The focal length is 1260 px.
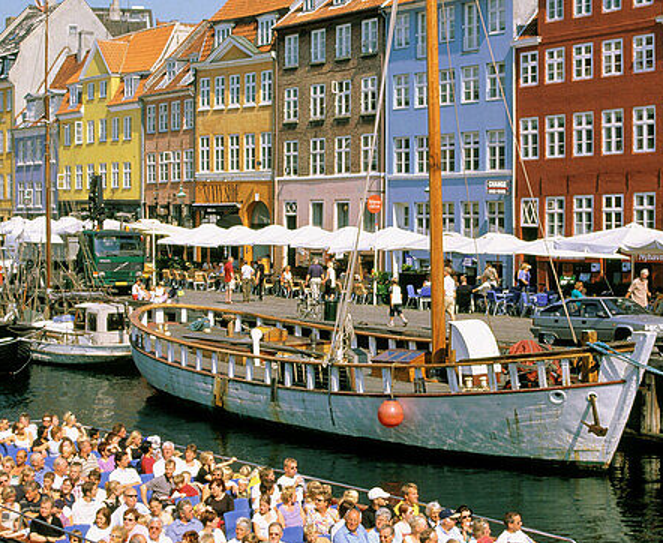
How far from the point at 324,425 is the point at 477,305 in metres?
16.6

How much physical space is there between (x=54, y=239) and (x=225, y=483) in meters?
48.5

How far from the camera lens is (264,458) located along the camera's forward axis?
2995 cm

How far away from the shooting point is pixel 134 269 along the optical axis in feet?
200

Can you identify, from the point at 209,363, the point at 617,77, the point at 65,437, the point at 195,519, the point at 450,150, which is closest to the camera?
the point at 195,519

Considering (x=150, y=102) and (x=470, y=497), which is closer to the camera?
(x=470, y=497)

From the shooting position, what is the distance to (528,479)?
26.5 metres

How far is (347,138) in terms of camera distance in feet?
195

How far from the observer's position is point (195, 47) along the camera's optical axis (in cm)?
7380

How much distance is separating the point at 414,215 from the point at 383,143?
5.22 metres

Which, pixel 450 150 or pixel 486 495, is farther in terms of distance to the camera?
pixel 450 150

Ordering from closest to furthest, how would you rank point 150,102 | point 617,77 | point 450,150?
point 617,77 → point 450,150 → point 150,102

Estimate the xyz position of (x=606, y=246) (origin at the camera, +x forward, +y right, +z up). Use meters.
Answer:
(37.00, 8.17, 0.74)

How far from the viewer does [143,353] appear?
39191mm

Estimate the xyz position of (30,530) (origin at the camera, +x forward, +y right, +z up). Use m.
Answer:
(19.42, -4.55, -3.92)

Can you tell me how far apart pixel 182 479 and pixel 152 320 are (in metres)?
25.4

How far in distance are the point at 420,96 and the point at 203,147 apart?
60.3ft

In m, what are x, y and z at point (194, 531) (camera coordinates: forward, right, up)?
(17.55, -1.88, -3.58)

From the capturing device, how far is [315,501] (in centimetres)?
1798

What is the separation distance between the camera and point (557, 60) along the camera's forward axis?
47638 mm

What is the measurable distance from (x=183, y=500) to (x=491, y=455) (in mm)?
10065

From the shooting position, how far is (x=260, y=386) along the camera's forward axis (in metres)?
32.5

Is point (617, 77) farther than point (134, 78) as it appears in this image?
No
